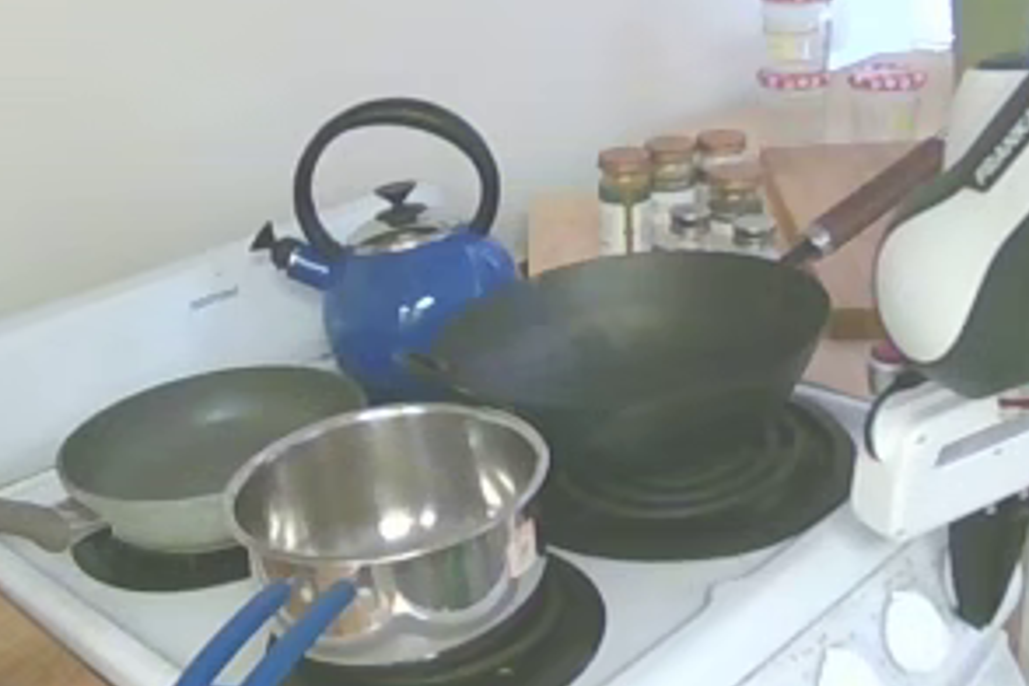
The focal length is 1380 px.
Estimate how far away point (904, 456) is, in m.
0.723
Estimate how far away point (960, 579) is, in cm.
82.4
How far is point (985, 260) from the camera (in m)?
0.576
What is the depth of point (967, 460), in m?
0.750
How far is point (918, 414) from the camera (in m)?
0.722
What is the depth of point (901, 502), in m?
0.732
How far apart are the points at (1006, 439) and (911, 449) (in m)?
0.074
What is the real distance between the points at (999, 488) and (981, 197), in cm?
25.9
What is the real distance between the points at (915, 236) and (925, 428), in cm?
15.4
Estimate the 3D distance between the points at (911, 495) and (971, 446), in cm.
4.8
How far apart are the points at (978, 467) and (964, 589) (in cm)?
10.8
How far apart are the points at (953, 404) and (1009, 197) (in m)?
0.200
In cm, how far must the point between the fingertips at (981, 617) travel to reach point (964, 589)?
2.6
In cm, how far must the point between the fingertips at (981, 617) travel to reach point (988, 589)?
3.3
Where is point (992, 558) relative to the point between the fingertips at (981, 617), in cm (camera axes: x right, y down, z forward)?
-0.5, -4.2, -3.3
